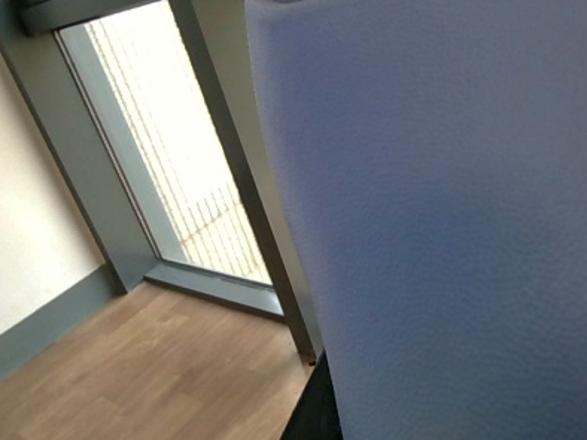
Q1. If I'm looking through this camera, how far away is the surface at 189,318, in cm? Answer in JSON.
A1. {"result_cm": 139.7}

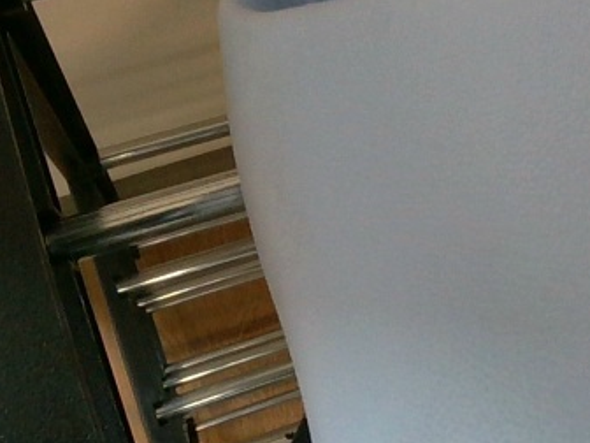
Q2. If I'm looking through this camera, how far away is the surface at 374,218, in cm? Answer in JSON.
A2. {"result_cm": 6.6}

